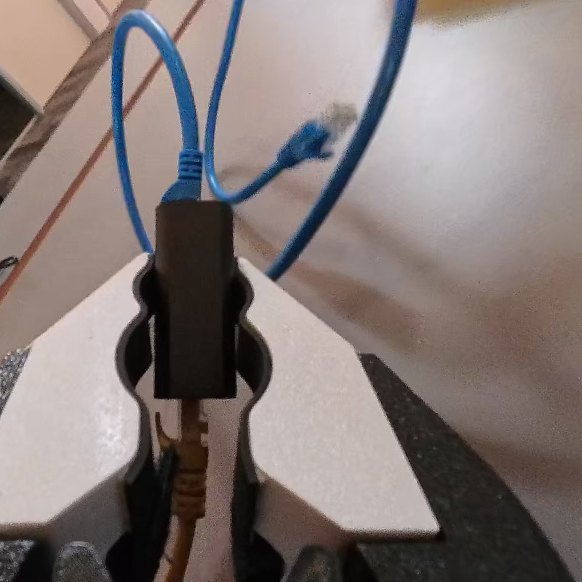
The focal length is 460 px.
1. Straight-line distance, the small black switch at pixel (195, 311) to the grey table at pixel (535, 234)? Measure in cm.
Roughly 12.3 cm
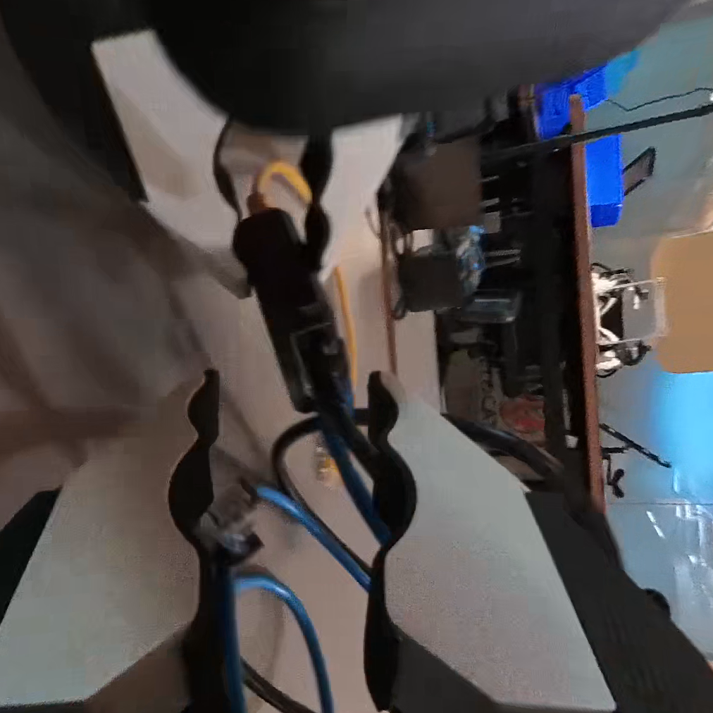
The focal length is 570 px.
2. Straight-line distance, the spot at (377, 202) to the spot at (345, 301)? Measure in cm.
Roughly 12.3 cm
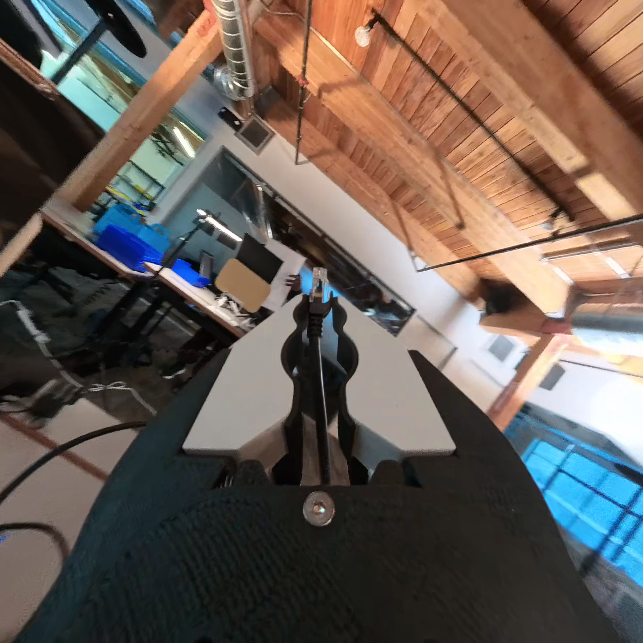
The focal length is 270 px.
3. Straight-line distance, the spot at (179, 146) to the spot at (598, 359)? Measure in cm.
Roughly 639.8 cm
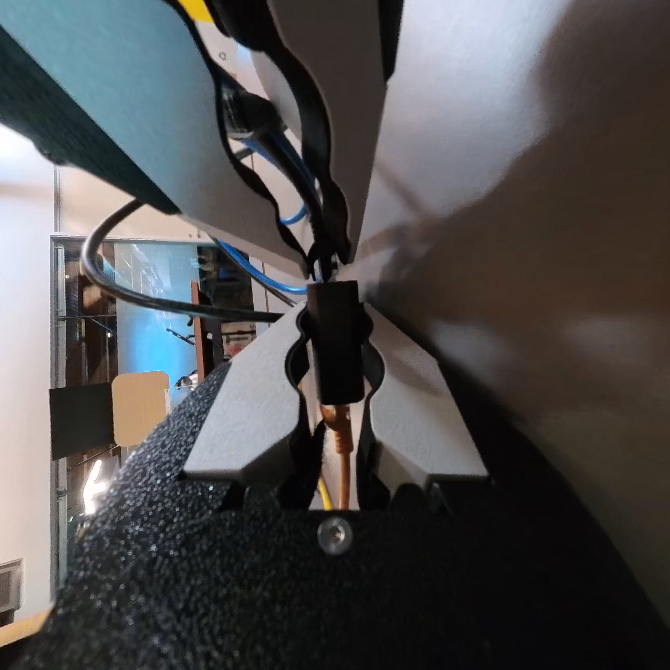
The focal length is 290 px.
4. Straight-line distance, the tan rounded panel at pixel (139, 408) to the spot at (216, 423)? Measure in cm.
Roughly 165.9 cm
